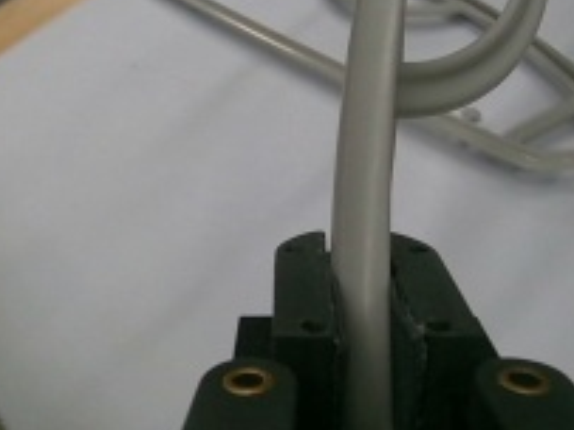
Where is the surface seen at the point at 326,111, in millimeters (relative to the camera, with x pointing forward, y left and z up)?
(341, -22, 56)

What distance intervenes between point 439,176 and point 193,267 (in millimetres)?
128

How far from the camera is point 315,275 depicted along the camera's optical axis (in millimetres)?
93

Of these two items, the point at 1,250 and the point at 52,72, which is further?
the point at 52,72

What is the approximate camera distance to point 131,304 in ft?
0.954

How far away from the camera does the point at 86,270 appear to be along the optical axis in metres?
0.308

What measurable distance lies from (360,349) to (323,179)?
22.9 centimetres

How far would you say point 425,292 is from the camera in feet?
0.291

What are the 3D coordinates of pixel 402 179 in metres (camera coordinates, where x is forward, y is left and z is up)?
(0.304, -0.057, 0.017)

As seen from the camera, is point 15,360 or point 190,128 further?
point 190,128

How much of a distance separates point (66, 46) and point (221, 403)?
40.6cm

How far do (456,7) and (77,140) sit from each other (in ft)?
0.771

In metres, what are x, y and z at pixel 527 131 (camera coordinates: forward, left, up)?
(0.299, -0.116, 0.040)

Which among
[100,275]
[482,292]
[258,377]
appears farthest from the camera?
[100,275]

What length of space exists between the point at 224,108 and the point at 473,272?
0.172 m

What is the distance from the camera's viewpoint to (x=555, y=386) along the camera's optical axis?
71 mm

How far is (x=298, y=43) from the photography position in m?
0.368

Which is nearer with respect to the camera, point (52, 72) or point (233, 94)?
point (233, 94)

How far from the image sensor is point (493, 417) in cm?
6.6

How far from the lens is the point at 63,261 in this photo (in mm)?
314

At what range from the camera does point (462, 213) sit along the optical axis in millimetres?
286

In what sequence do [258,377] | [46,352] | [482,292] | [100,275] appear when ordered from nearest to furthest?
[258,377] → [482,292] → [46,352] → [100,275]

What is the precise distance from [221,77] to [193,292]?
0.483 ft
